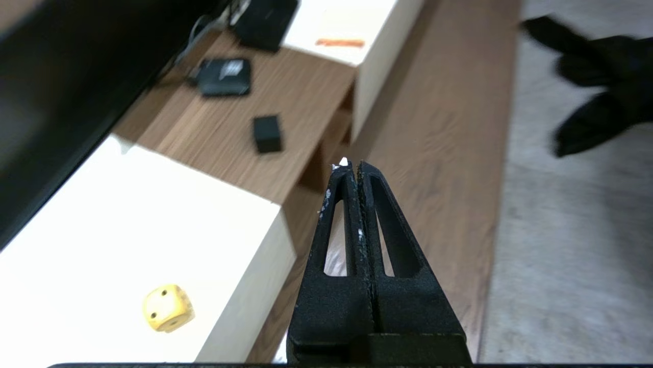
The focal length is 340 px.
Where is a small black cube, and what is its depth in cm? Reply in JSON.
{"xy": [267, 134], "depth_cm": 54.3}
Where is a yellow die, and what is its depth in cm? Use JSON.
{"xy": [168, 308], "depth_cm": 43.9}
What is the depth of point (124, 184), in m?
0.58
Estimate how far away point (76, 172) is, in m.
0.60
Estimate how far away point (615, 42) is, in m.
1.15
